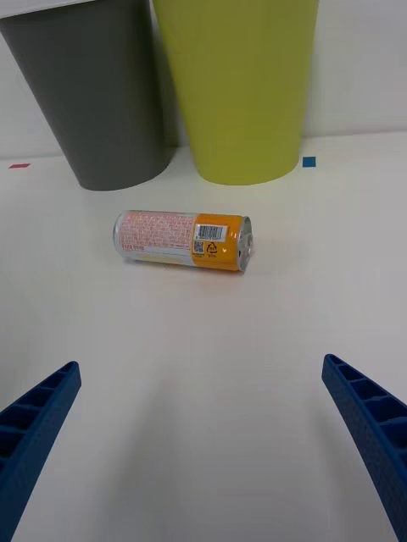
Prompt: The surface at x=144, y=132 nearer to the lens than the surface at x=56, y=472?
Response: No.

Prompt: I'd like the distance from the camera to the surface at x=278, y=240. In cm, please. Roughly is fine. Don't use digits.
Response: Thirty-six centimetres.

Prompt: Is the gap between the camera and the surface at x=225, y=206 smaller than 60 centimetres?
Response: Yes.

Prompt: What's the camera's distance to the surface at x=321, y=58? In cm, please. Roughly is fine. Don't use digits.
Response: Fifty centimetres.

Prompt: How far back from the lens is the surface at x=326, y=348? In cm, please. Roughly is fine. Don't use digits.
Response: Twenty-five centimetres.

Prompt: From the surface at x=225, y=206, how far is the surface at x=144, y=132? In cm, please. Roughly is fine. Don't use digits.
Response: Seventeen centimetres.

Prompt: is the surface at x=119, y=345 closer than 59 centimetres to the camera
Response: Yes.

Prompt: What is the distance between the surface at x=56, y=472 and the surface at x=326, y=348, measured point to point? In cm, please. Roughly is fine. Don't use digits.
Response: Twenty centimetres.

